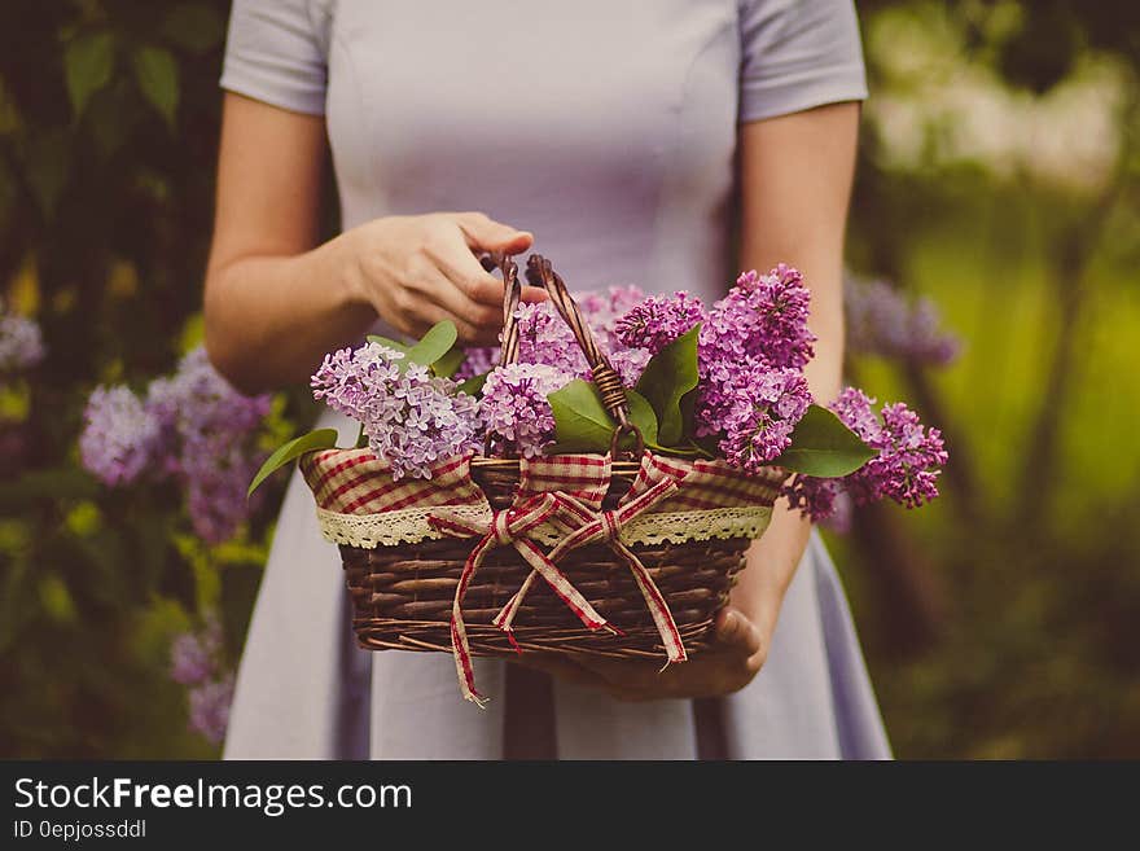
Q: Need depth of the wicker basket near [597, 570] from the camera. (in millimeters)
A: 1282 millimeters.
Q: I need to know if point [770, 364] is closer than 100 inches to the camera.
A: Yes.
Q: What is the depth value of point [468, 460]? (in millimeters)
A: 1262 millimeters.
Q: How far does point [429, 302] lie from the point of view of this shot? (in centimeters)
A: 139.4 centimeters.
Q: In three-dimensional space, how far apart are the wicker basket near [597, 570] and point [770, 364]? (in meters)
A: 0.177 meters.
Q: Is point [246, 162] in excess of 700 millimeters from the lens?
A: Yes.
